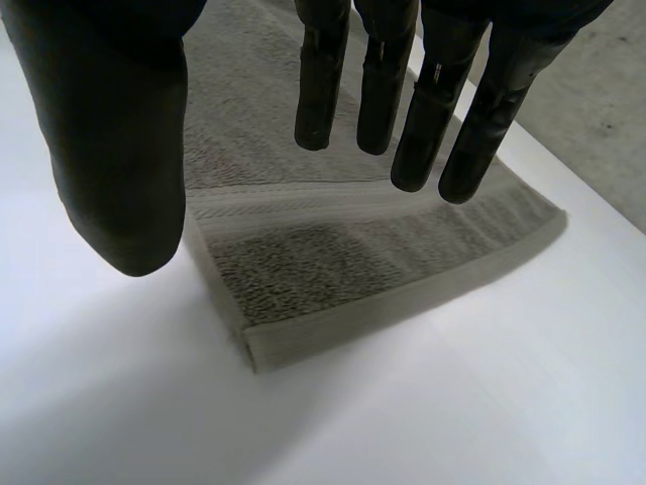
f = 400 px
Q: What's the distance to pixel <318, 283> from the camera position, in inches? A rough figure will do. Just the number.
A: 8
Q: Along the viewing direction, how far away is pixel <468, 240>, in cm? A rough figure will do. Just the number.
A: 31
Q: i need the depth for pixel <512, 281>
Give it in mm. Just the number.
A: 298
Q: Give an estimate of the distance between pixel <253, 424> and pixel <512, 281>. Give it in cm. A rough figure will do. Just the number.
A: 23
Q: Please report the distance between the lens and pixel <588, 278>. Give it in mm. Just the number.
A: 372
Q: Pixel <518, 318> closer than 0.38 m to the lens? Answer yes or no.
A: Yes
